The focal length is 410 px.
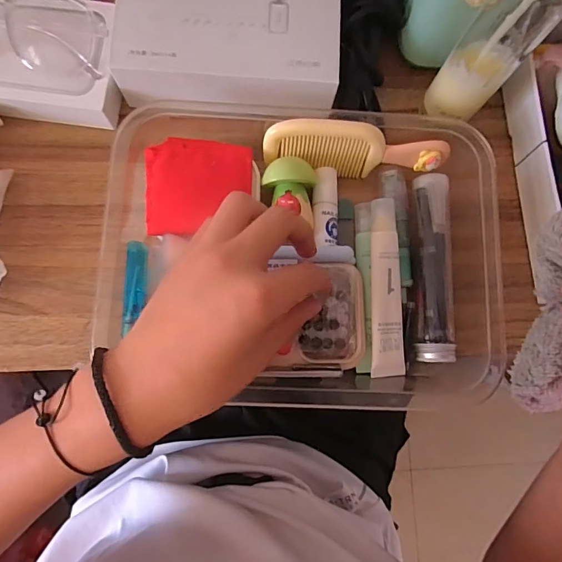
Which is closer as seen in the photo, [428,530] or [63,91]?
[63,91]

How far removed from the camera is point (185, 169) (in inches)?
11.33

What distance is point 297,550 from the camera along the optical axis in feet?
0.898

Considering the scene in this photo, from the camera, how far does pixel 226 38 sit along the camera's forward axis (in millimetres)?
296

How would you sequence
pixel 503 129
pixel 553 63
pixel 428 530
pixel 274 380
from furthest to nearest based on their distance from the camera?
pixel 428 530 → pixel 503 129 → pixel 553 63 → pixel 274 380

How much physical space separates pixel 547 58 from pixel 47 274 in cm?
41.1

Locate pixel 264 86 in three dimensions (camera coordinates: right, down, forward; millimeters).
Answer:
(-12, -143, 301)

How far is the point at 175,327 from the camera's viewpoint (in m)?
0.206

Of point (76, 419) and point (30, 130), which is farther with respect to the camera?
point (30, 130)

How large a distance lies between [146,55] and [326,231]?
17.9cm

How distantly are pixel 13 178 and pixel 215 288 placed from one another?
22.1 centimetres

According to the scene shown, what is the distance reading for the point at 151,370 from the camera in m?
0.201

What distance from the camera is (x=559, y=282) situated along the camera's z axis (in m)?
0.175

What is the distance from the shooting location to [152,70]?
290 millimetres

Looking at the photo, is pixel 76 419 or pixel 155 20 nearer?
pixel 76 419

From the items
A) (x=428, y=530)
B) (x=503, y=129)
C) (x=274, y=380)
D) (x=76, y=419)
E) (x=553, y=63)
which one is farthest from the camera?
(x=428, y=530)

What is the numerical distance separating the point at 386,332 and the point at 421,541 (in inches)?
36.86

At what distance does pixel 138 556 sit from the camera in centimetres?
28.4

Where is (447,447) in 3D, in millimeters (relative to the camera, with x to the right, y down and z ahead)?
(382, 383, 939)

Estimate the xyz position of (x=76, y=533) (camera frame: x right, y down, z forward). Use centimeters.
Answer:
(-18.4, 22.8, 36.9)

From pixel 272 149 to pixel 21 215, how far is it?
0.652ft

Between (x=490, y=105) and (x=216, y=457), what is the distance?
404mm

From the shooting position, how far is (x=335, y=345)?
0.923 ft
